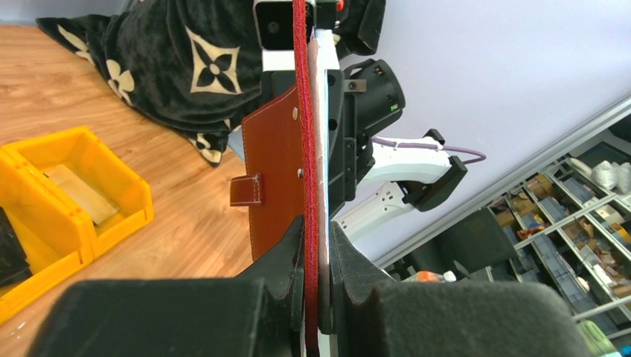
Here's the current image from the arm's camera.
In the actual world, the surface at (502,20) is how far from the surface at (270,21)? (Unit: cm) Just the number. 66.7
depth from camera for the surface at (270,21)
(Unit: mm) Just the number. 225
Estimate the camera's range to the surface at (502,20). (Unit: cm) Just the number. 68.2
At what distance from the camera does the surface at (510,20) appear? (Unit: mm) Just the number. 679
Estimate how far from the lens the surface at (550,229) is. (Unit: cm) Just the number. 461.7
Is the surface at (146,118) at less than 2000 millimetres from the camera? yes
